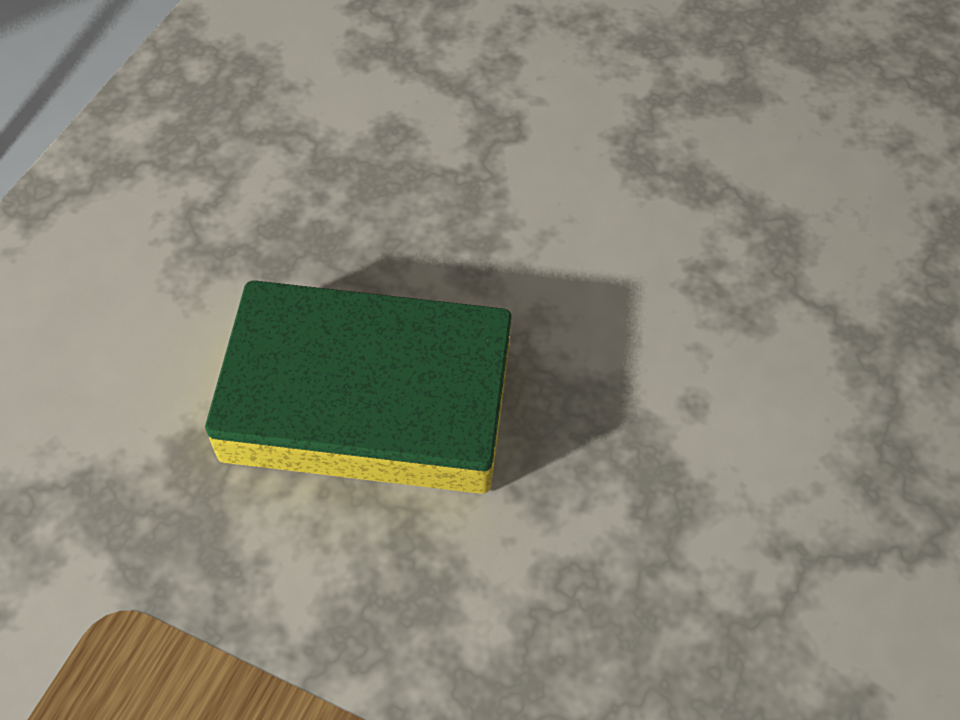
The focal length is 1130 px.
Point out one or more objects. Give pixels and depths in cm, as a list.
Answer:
- sponge (362, 386): 39.3 cm

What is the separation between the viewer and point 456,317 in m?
0.409

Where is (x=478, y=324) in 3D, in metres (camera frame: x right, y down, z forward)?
(-0.001, -0.013, 0.407)

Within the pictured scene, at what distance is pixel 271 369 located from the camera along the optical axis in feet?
1.299

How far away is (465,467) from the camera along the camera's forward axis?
0.382m

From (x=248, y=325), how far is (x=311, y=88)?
0.473 ft

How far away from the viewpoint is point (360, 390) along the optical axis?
1.287 ft

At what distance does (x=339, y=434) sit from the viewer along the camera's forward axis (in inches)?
15.09

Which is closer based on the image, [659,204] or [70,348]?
[70,348]

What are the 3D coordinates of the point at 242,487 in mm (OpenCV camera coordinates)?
(-84, 45, 400)

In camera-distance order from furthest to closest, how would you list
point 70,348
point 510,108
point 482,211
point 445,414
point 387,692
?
point 510,108, point 482,211, point 70,348, point 445,414, point 387,692

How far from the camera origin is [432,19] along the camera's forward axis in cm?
52.4

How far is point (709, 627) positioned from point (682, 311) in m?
0.127

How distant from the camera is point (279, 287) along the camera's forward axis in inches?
16.30

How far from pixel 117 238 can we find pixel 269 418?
0.405 feet

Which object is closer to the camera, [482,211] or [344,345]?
[344,345]

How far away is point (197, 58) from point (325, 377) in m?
0.196

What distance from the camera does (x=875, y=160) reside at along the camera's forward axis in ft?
1.590
